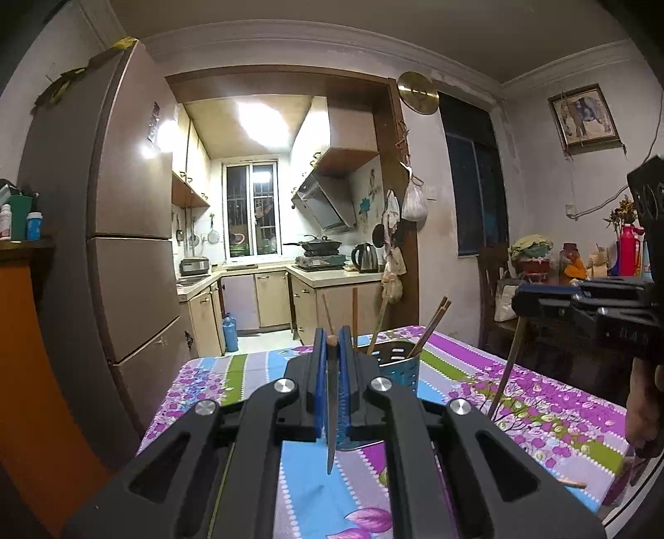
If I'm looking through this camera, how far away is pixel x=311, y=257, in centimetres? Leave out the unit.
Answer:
227.3
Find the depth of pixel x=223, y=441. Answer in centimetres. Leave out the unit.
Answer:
6.1
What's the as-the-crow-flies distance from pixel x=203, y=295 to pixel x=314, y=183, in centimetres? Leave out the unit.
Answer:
135.7
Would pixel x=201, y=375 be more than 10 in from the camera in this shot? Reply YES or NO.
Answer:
YES
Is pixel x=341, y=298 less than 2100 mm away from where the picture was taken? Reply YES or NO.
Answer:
YES
